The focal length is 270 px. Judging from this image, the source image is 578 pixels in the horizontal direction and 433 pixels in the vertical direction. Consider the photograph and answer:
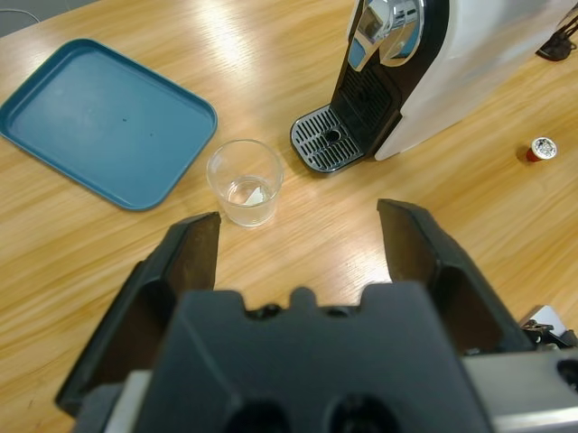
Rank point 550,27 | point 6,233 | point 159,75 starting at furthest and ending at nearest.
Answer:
1. point 159,75
2. point 6,233
3. point 550,27

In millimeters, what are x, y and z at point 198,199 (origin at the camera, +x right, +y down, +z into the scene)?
(-119, -42, 328)

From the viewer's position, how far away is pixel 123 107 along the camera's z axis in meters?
0.342

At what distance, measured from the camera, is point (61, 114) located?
1.085 feet

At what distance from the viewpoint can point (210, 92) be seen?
0.364 metres

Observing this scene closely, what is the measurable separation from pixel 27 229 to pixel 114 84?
0.209 meters

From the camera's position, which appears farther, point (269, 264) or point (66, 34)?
point (66, 34)

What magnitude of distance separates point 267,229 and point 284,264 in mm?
48

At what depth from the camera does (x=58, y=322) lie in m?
0.279

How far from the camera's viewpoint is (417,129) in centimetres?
32.2

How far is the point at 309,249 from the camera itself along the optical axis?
33.0 centimetres

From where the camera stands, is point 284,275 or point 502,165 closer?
point 284,275

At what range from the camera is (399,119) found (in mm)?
278

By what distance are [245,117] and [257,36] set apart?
0.458 ft

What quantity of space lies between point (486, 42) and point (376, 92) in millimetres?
94

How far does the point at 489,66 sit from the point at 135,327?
349mm

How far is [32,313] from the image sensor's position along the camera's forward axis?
0.911ft

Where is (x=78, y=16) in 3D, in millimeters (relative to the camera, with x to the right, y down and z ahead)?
(-311, -312, 367)

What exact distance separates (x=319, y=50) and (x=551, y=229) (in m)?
0.425

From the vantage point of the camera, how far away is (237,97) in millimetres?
367

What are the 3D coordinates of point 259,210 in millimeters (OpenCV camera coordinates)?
(-39, -25, 291)

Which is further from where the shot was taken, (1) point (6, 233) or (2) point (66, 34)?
(2) point (66, 34)

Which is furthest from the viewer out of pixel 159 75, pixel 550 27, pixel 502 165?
pixel 502 165
